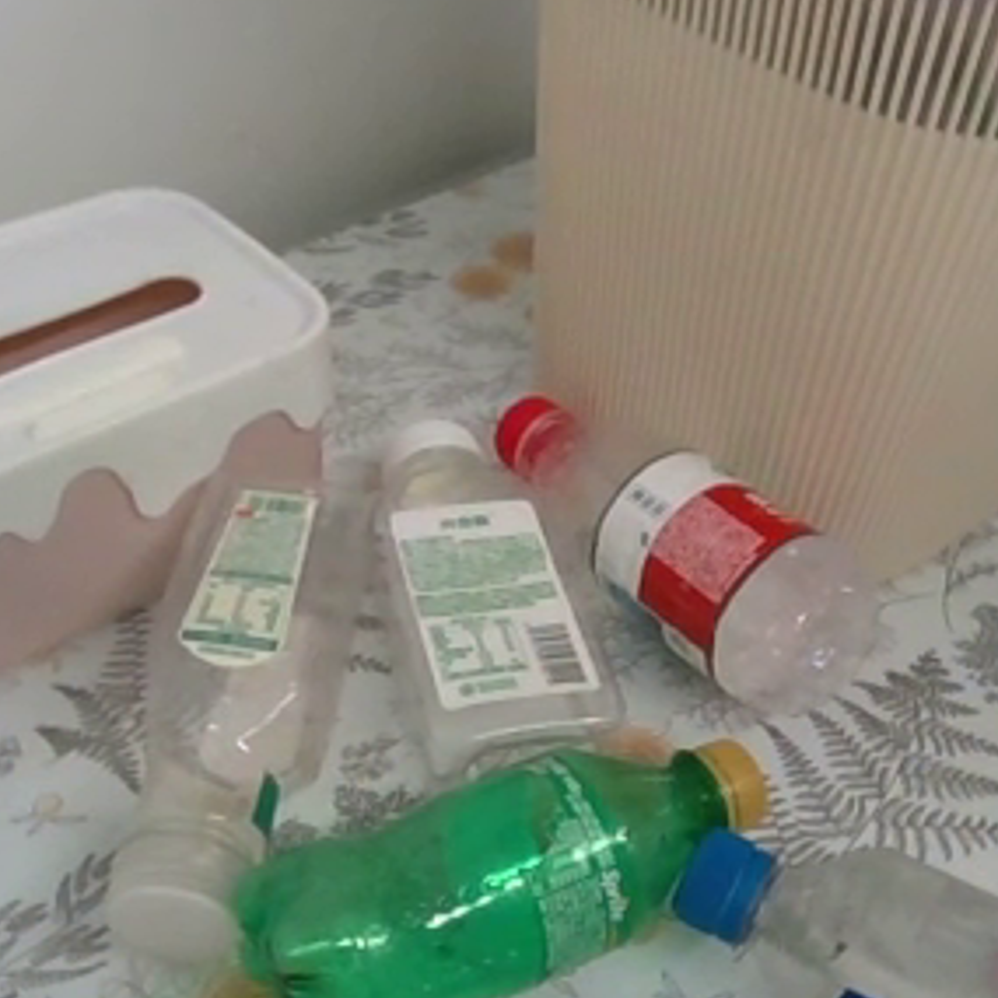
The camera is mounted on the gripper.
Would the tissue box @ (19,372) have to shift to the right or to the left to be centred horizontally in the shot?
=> right
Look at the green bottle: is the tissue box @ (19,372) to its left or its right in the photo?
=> left
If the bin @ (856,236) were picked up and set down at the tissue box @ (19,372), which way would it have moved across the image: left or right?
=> left
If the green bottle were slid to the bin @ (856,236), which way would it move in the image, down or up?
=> up
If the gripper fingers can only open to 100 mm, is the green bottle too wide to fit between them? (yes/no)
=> No
